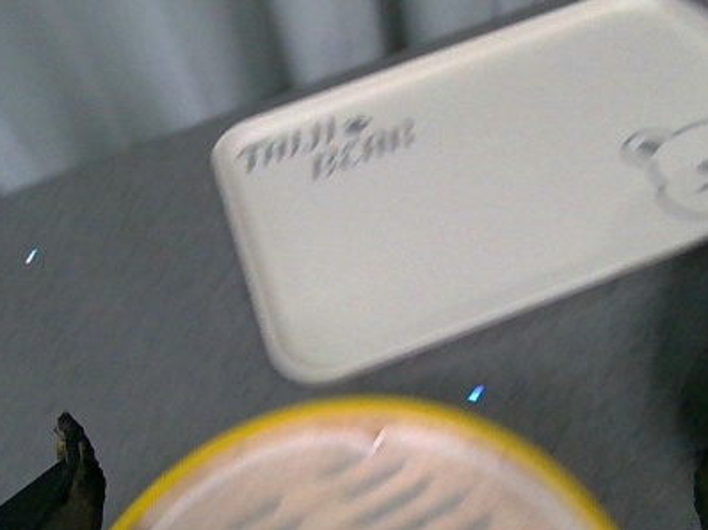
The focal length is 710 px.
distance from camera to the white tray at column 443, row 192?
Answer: 0.487 meters
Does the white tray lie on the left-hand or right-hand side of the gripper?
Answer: right
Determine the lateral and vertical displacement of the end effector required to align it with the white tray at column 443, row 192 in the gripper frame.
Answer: 0.069 meters right / 0.096 meters down
